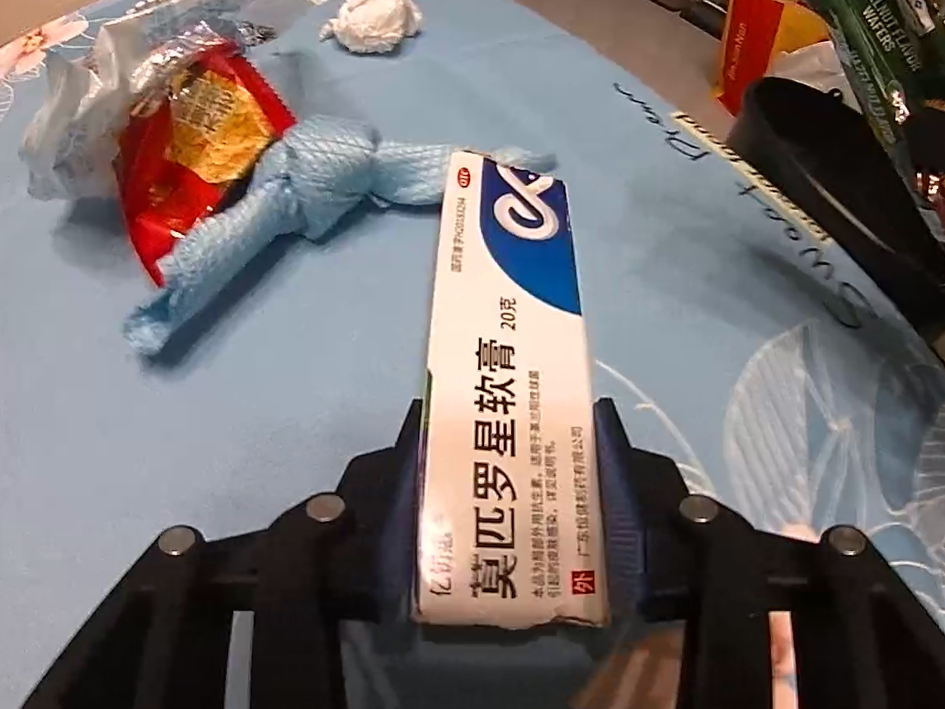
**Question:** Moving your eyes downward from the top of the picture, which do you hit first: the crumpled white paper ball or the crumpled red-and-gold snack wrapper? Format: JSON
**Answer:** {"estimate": "the crumpled white paper ball"}

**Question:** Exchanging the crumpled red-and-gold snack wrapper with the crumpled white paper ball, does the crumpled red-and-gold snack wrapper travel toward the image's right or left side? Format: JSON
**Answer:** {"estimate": "right"}

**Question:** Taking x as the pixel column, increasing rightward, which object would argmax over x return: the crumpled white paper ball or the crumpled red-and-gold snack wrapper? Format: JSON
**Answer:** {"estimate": "the crumpled white paper ball"}

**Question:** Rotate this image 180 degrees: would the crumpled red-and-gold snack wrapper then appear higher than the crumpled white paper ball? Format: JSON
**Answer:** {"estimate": "yes"}

